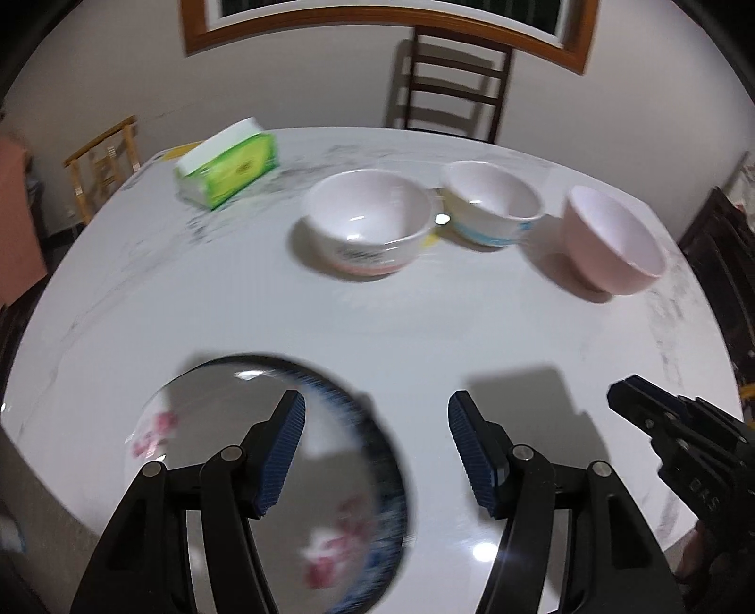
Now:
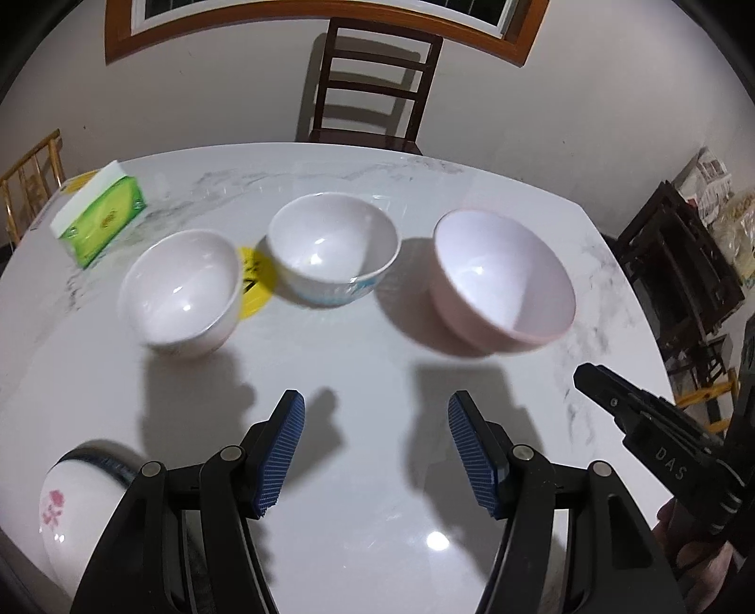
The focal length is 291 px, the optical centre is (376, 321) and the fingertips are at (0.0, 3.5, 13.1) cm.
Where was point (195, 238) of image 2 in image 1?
[376, 176]
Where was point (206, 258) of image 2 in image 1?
[392, 194]
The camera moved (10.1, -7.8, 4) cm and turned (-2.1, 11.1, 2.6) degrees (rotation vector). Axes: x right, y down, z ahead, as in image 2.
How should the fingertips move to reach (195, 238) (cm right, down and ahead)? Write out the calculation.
Match in image 1: (376, 176)
Lens distortion: too large to triangulate
Estimated depth ≈ 21.3 cm
Right of the camera ≈ -16.0 cm
Down from the camera ≈ -7.3 cm
Offset = (right, down, depth) - fingertips = (-16.0, -7.3, 21.3) - (0.0, 3.5, 13.1) = (-16.0, -10.8, 8.2) cm
Between the fingers? no
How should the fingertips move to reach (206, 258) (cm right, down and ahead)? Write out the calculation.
Match in image 1: (392, 194)
Lens distortion: too large to triangulate
Estimated depth ≈ 22.6 cm
Right of the camera ≈ -15.3 cm
Down from the camera ≈ -5.7 cm
Offset = (right, down, depth) - fingertips = (-15.3, -5.7, 22.6) - (0.0, 3.5, 13.1) = (-15.3, -9.2, 9.5) cm
Between the fingers? no
